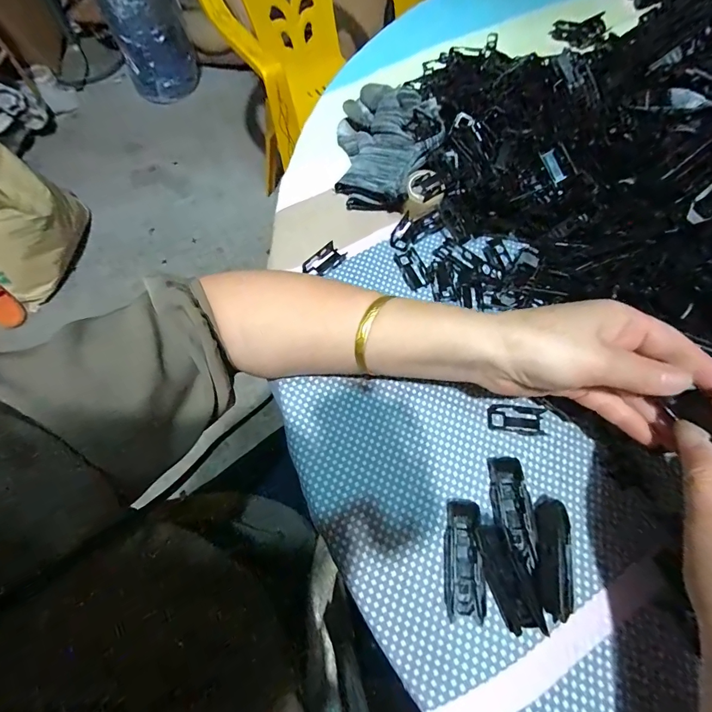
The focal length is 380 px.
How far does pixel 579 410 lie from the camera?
0.286 meters

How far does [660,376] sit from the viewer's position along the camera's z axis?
203 millimetres

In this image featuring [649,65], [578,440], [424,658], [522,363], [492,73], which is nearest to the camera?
[522,363]

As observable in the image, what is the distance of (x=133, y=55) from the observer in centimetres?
177.6

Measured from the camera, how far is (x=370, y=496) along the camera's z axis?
0.865 ft

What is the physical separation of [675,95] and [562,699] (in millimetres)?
428

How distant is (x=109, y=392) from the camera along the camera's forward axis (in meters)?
0.205

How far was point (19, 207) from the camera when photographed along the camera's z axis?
3.638 feet

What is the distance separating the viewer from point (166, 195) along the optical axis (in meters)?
1.569

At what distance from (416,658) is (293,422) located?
0.545 feet

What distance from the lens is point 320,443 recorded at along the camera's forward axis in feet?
0.920

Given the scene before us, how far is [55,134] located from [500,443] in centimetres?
252.1

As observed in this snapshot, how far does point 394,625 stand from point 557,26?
671 millimetres

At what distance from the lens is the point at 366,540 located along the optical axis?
25.3 cm

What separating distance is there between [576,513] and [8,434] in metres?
0.317

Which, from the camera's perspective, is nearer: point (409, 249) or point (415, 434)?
point (415, 434)

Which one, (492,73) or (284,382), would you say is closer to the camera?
(284,382)

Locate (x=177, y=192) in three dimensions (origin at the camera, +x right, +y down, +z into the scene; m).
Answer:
(-0.735, -0.670, 1.576)

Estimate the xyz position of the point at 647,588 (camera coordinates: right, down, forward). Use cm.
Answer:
(18.1, 14.4, 23.9)

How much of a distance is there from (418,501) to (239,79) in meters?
2.277

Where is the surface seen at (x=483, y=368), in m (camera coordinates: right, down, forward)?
(0.073, 0.007, 0.220)

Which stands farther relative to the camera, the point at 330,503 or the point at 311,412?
the point at 311,412

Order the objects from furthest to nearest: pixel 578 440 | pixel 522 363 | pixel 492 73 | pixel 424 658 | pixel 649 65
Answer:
1. pixel 492 73
2. pixel 649 65
3. pixel 578 440
4. pixel 424 658
5. pixel 522 363
